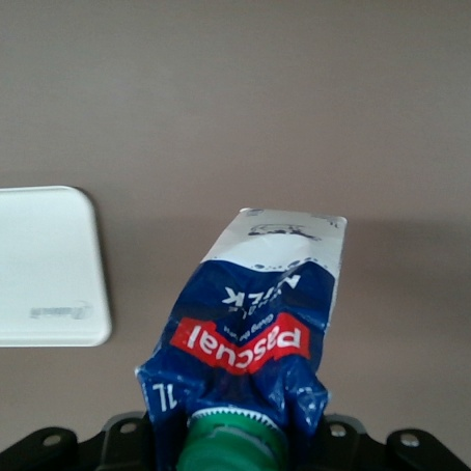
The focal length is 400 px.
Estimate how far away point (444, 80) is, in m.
0.442
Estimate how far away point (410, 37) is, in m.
0.435
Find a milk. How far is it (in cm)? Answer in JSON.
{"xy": [250, 332], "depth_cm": 14.2}
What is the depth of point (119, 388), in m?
0.578
